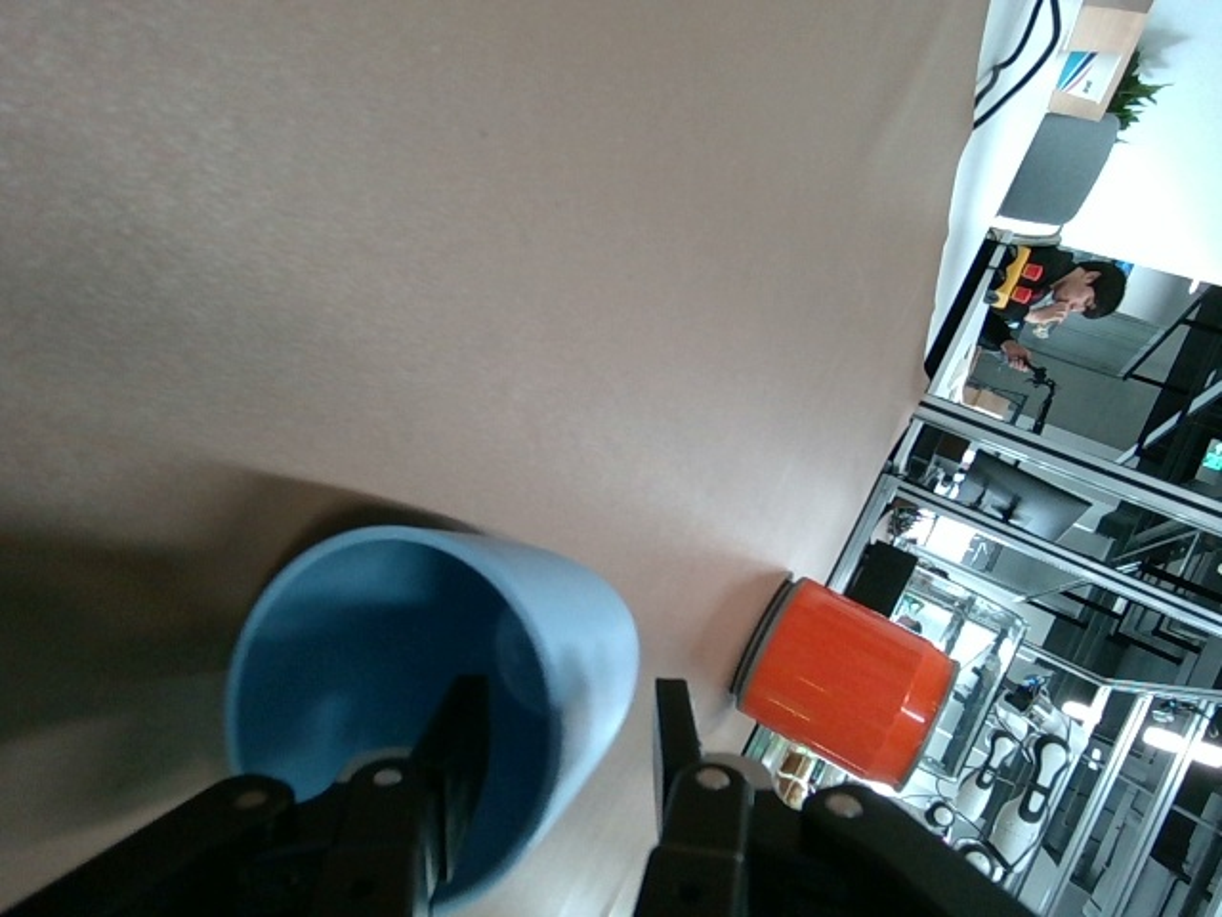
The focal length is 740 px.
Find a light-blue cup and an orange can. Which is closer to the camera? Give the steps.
Light-blue cup: at (354, 644), depth ≈ 18.6 cm
Orange can: at (833, 677), depth ≈ 80.6 cm
Comparison: 18.6 < 80.6
Closer: light-blue cup
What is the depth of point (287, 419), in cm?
14.8
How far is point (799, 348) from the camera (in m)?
0.484
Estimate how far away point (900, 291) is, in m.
0.742
